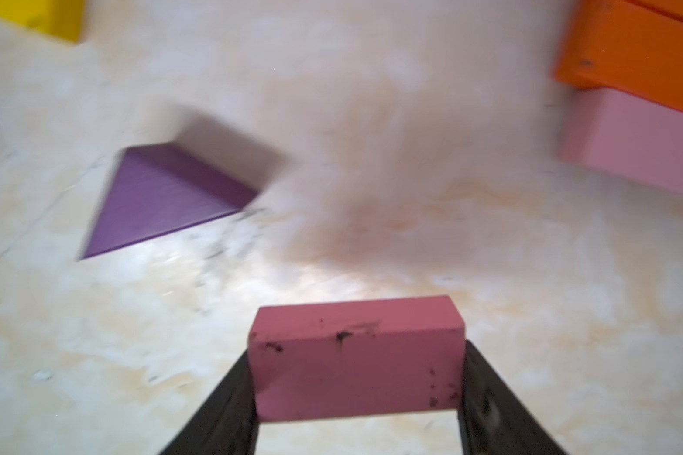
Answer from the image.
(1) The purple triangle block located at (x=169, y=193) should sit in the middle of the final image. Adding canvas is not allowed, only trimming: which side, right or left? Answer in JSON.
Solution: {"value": "right"}
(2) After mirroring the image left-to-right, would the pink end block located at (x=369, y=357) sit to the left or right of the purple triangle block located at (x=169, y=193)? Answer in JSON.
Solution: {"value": "left"}
